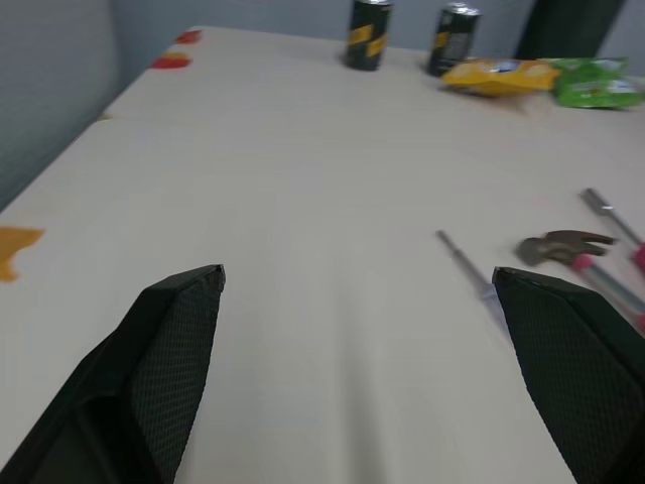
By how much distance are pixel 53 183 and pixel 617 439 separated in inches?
14.01

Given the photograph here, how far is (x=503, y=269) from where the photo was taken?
10.1 cm

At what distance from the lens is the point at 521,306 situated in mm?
91

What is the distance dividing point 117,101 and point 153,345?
45.4cm

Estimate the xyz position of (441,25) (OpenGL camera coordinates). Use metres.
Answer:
(0.173, 0.324, -0.599)

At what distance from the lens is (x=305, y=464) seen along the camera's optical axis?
0.522 ft

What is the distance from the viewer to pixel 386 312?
0.229 meters

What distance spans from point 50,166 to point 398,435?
12.82 inches

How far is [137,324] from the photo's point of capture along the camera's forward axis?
68 mm

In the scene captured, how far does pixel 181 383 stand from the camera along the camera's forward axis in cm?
7.3

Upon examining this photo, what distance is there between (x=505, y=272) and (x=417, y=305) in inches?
5.51

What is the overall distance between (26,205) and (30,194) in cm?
1.6

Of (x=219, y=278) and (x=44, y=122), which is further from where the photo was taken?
(x=44, y=122)

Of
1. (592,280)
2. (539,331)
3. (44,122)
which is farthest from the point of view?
(44,122)

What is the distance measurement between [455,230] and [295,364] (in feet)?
0.542

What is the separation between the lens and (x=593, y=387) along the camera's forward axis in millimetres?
67

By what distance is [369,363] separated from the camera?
20.1 cm

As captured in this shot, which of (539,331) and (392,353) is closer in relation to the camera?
(539,331)

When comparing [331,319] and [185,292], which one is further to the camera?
[331,319]

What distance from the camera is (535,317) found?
8.5 cm

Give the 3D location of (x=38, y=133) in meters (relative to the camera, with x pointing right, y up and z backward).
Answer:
(-0.256, 0.095, -0.350)

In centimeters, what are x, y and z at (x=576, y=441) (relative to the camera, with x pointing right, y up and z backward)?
(4.4, -3.5, -7.0)

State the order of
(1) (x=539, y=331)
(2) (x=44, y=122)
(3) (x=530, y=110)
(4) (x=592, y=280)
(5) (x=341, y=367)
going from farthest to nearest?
(3) (x=530, y=110), (2) (x=44, y=122), (4) (x=592, y=280), (5) (x=341, y=367), (1) (x=539, y=331)
